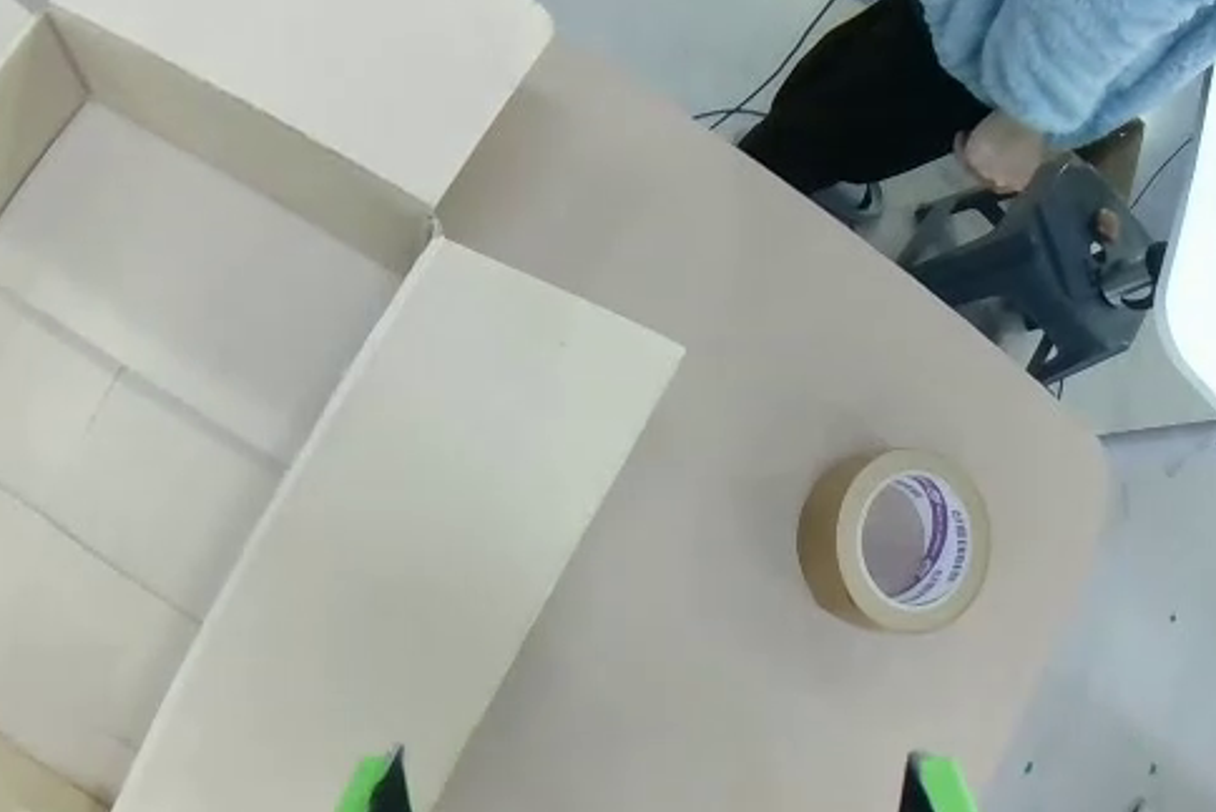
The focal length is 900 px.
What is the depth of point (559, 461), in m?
0.377
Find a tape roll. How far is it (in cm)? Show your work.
Pixel: (915, 488)
Edge pixels: (893, 451), (893, 629)
Size in pixels = 629 - 451 = 178 px
True size ≈ 10.3 cm
Distance from the camera = focal length × true size / size in pixels = 900 × 10.3 / 178 = 52.1 cm
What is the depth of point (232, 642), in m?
0.362
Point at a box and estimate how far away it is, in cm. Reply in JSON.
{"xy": [184, 438], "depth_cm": 45.0}
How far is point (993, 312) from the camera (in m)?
1.585
